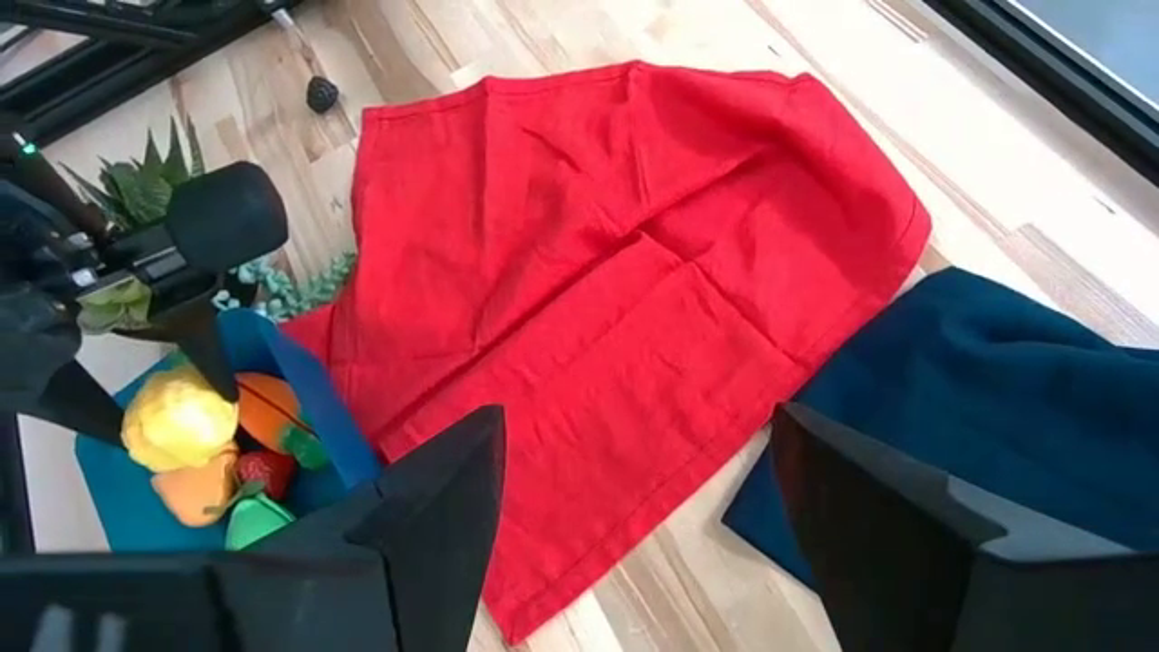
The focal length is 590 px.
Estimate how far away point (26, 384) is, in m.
0.24
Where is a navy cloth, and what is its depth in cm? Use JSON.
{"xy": [975, 379], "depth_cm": 30.4}
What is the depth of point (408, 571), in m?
0.06
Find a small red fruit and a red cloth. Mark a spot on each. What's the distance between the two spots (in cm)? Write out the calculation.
Small red fruit: pixel (267, 468), depth: about 34.9 cm
Red cloth: pixel (641, 227), depth: about 38.6 cm
Difference in the image plane: about 27.2 cm
Depth difference = 38.6 - 34.9 = 3.7 cm
Straight-line distance = sqrt(difference in the image plane^2 + depth difference^2) = sqrt(27.2^2 + 3.7^2) = 27.5 cm
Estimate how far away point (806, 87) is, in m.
0.40
